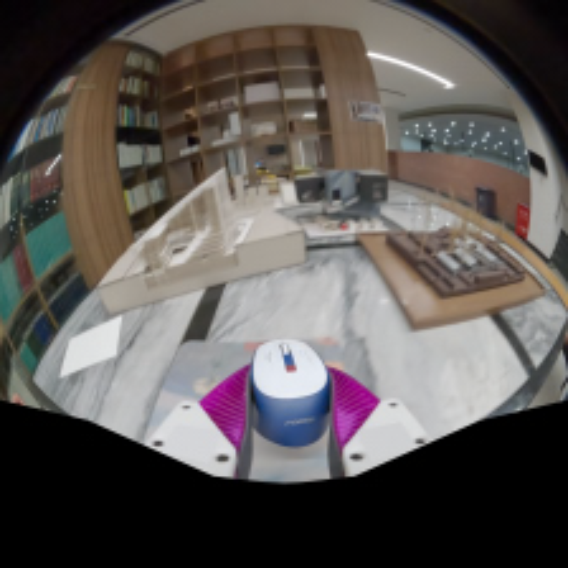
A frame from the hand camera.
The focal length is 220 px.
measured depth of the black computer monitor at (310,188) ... 729 mm
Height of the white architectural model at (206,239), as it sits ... 211 mm
